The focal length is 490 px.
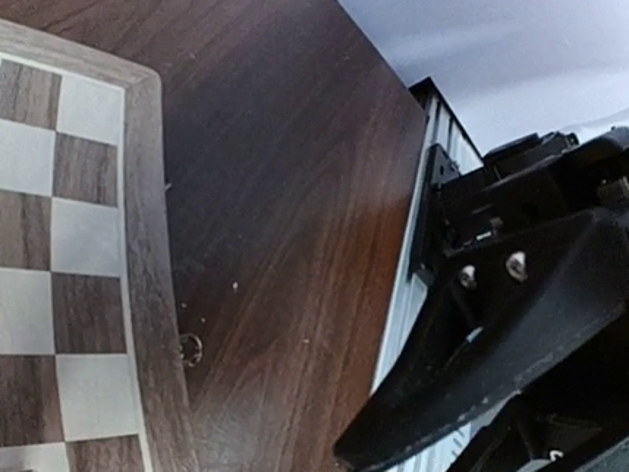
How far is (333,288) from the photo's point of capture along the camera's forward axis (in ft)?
1.06

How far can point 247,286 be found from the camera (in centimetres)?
26.9

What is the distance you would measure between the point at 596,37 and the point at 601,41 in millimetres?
10

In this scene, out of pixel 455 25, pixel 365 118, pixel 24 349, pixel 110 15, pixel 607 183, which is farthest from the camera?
pixel 455 25

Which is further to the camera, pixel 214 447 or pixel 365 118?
pixel 365 118

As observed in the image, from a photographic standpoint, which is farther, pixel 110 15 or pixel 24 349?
pixel 110 15

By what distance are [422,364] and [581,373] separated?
0.184 ft

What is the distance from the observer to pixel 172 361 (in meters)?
0.19

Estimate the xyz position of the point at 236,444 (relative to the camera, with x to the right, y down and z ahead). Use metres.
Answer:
(-0.039, 0.100, 0.223)

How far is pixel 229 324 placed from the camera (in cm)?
25.0

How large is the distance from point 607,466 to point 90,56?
0.26 m

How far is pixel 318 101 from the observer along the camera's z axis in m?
0.40

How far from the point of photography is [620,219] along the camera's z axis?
97 mm

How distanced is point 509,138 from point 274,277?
502mm

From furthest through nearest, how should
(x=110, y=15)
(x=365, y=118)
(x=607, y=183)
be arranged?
(x=365, y=118)
(x=110, y=15)
(x=607, y=183)

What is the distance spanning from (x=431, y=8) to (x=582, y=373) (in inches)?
20.37

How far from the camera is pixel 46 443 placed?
0.457 feet

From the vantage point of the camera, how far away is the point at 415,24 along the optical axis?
55.6cm

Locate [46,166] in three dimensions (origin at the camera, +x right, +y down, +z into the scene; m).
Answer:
(-0.107, -0.030, 0.178)

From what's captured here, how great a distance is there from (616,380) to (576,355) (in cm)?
1.6

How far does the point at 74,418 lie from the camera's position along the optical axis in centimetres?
15.1

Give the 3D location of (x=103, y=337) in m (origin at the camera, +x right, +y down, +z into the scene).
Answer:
(-0.080, 0.037, 0.172)
